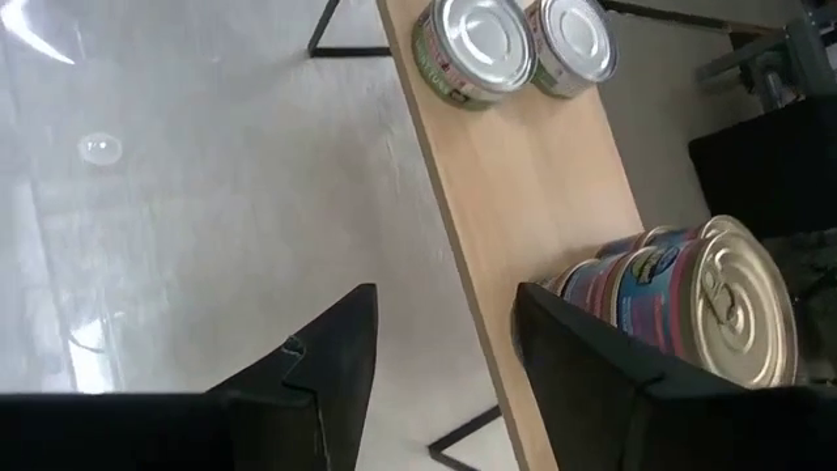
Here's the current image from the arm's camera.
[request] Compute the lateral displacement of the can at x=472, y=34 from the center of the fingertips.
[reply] 2.6 cm right, more or less.
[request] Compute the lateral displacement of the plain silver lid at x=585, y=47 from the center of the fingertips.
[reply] 12.2 cm right, more or less.
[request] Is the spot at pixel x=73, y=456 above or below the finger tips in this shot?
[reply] The spot at pixel x=73, y=456 appears below the finger tips in the shot.
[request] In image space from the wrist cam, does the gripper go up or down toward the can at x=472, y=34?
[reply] Up, in its own frame.
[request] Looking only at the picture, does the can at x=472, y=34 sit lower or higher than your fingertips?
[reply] In the picture, the can at x=472, y=34 appears higher than the fingertips.
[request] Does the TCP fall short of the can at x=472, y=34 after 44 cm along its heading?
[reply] no
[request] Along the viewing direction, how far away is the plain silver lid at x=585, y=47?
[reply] 33.4 cm or so.
